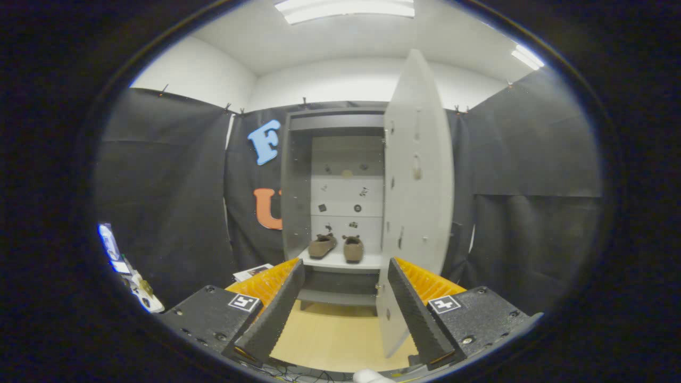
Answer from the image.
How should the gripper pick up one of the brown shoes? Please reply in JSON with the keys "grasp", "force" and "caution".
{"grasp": "close the jaws on both sides of the shoe", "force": "gentle but firm", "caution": "avoid bumping the open door or knocking the other shoe"}
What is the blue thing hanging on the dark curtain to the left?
It is a large blue letter F.
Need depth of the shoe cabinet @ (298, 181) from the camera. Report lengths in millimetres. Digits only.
692
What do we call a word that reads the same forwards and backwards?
A word that reads the same in both directions is called a palindrome.
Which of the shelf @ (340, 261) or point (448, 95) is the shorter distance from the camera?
shelf @ (340, 261)
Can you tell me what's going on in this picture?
A two-jawed gripper faces an open grey cabinet with a pair of brown shoes on a shelf, in a space surrounded by black curtains.
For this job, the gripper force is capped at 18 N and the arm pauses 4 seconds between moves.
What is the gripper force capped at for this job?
The gripper force is capped at 18 N.
